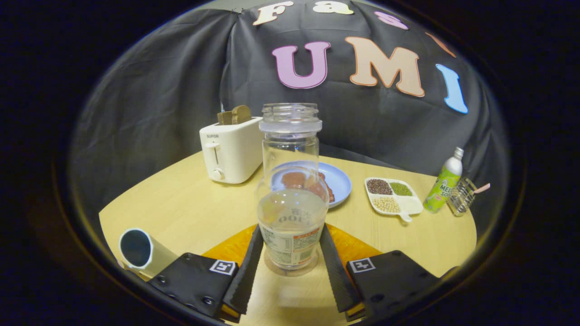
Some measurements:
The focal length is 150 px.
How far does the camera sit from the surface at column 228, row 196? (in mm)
Roughly 339 millimeters.
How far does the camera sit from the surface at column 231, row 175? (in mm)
Roughly 365 millimeters.
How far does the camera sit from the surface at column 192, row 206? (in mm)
Roughly 298 millimeters.
